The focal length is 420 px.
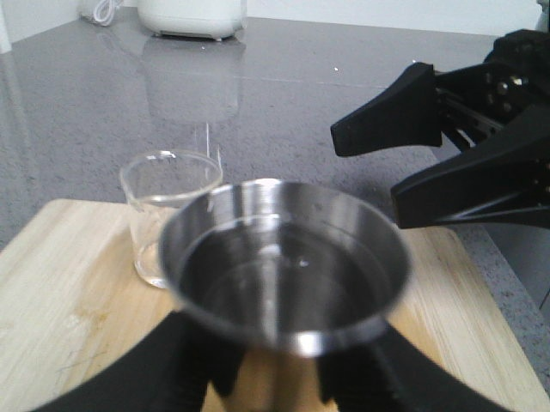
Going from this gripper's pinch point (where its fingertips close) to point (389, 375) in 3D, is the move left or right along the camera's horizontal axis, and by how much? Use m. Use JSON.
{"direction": "right", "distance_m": 0.020}

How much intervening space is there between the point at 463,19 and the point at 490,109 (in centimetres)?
109.1

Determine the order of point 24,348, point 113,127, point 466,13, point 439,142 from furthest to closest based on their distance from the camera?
point 466,13 → point 113,127 → point 439,142 → point 24,348

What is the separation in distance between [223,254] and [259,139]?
35.0 centimetres

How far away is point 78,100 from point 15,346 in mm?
374

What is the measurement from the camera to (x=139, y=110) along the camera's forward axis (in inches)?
19.29

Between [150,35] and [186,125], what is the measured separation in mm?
479

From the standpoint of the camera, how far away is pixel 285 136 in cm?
46.1

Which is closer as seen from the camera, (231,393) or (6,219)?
(231,393)

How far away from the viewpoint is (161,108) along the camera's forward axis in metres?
0.502

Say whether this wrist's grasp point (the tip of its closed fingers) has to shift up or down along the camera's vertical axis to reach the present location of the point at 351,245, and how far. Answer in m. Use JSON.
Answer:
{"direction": "up", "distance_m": 0.020}

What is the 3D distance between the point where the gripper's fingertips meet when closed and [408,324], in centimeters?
12.7

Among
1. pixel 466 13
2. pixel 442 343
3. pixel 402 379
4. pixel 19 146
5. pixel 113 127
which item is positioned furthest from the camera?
pixel 466 13

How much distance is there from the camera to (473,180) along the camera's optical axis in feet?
0.627

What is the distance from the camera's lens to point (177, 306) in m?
0.088

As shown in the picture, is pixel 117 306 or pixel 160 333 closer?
pixel 160 333

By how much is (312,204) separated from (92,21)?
3.258ft

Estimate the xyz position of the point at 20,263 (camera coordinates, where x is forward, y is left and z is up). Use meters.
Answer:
(0.230, 0.137, -0.040)

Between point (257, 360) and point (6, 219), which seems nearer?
point (257, 360)

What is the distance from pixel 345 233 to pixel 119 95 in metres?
0.492

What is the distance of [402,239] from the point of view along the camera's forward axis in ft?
0.283

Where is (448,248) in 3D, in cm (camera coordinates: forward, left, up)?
(27.8, -11.3, -3.9)

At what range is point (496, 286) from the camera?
10.79 inches

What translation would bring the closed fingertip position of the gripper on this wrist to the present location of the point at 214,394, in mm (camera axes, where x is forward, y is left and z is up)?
(-13, 14, -17)

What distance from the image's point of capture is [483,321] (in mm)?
224

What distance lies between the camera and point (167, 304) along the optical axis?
0.703 ft

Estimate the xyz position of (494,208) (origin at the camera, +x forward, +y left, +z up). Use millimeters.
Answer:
(196, -100, -9)
